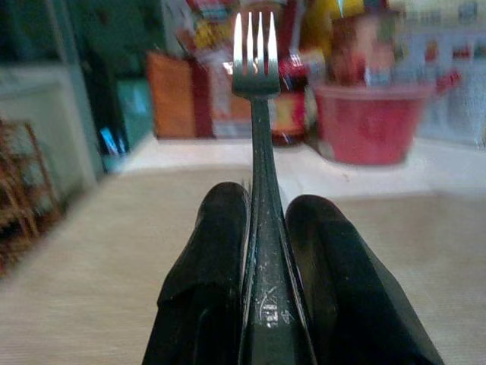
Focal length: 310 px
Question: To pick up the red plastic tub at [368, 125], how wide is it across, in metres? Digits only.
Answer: 0.100

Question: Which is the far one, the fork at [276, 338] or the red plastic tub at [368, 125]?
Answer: red plastic tub

